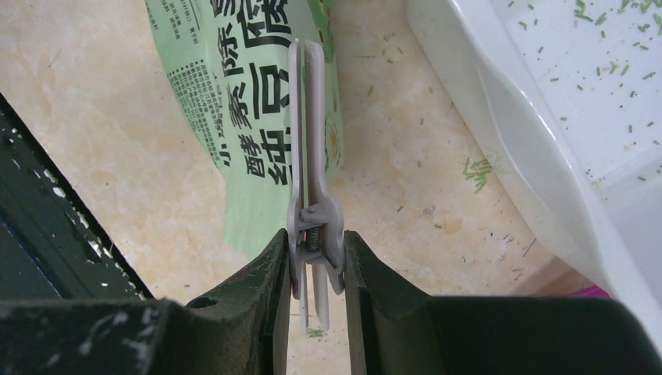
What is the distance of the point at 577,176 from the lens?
0.152 m

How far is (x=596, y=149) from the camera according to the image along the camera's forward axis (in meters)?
0.291

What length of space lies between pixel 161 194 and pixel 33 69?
0.152m

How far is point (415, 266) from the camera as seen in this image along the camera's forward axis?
315mm

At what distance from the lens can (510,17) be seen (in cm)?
27.3

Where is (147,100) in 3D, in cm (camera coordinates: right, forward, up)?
(-16.1, 29.3, 7.8)

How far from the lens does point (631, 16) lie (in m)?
0.272

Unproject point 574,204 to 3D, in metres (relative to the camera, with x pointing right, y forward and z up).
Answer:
(0.115, 0.158, -0.007)

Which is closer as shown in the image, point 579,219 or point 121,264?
point 579,219

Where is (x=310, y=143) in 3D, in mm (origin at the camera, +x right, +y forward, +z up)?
(-8, 131, 18)

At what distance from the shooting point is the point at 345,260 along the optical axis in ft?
0.434

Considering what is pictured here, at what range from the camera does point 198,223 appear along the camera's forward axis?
31.1 cm

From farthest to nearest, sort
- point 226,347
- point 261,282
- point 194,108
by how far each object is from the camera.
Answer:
1. point 194,108
2. point 261,282
3. point 226,347

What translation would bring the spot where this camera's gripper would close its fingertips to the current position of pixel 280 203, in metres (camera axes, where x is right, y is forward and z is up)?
(-0.025, 0.047, 0.013)

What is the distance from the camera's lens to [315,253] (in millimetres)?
138

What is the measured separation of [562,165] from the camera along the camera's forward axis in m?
0.152

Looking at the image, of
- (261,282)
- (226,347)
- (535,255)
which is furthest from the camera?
(535,255)

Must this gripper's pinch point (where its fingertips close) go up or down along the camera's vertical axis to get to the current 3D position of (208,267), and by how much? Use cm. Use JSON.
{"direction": "down", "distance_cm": 5.3}

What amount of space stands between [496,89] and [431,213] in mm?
166

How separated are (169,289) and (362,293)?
0.979 feet

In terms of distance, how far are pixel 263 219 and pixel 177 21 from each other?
131mm

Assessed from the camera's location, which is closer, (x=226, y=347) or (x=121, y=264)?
(x=226, y=347)

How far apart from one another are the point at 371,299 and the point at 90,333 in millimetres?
55

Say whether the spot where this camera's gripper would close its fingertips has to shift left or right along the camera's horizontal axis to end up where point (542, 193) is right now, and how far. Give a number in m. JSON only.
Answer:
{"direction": "right", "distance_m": 0.115}

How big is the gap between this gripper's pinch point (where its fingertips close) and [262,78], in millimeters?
81

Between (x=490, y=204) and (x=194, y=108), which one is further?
(x=490, y=204)

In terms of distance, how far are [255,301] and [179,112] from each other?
267 millimetres
